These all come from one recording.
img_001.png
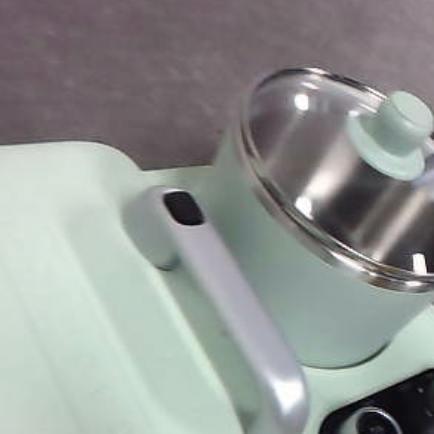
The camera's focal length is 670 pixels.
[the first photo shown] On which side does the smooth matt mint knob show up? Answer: right
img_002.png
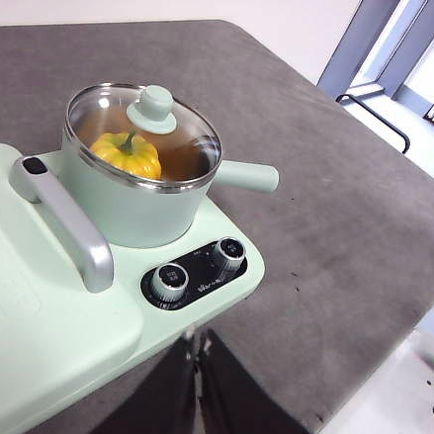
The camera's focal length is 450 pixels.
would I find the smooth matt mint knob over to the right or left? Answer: left
